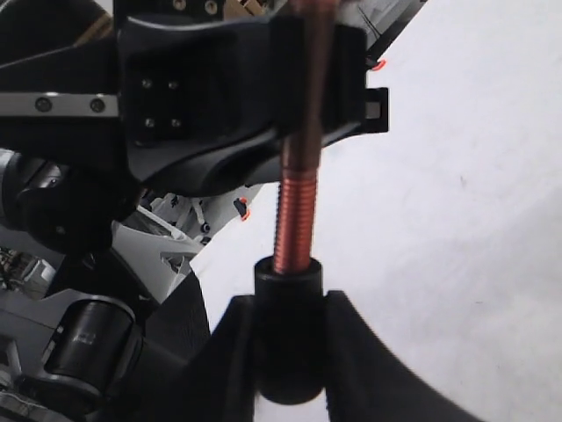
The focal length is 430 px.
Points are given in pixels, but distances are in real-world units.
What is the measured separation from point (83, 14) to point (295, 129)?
168mm

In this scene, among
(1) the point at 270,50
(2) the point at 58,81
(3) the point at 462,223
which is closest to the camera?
(1) the point at 270,50

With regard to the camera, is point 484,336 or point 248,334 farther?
point 484,336

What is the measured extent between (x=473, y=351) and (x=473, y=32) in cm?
41.8

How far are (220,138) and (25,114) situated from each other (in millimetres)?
82

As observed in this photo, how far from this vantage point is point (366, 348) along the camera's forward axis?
85 millimetres

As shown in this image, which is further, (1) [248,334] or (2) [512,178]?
(2) [512,178]

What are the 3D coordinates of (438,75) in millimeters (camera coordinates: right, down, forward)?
(189, -144, 535)

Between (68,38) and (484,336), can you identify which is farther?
(484,336)

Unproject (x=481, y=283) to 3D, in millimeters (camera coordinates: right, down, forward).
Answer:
(138, 63, 304)

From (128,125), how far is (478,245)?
28.1cm

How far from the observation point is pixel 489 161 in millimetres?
377

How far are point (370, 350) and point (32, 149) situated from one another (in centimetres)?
13.6

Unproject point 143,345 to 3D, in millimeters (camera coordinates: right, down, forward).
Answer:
(-139, 151, 428)

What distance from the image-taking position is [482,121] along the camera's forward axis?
16.77 inches

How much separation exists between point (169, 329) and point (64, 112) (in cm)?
49.5

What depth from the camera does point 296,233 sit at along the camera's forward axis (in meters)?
0.099

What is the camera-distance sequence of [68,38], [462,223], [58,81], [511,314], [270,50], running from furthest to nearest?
[462,223], [511,314], [68,38], [58,81], [270,50]

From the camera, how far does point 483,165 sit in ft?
1.237

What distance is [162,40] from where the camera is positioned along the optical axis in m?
0.113

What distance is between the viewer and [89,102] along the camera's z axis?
0.148 meters

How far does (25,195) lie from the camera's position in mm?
179

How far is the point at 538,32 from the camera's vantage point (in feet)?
1.510
